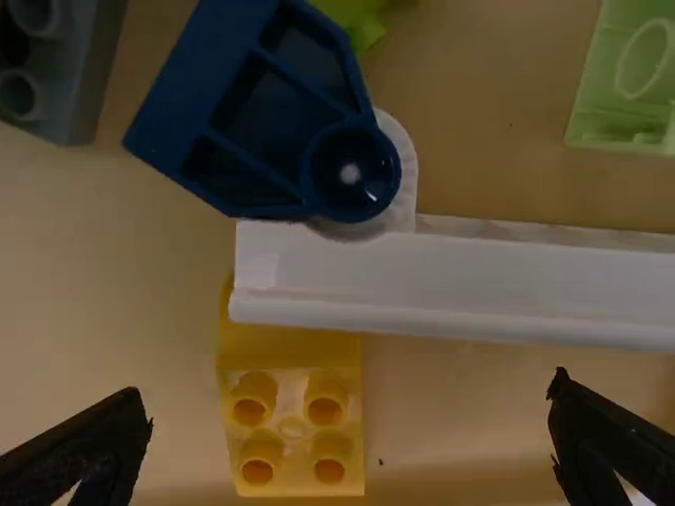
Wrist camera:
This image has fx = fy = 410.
- the yellow block @ [293, 427] side relative to gripper (left/right): left
- the yellow block @ [293, 427] camera depth: 9.5 centimetres
- the yellow block @ [293, 427] vertical offset from gripper line, tool frame: down 0.5 centimetres
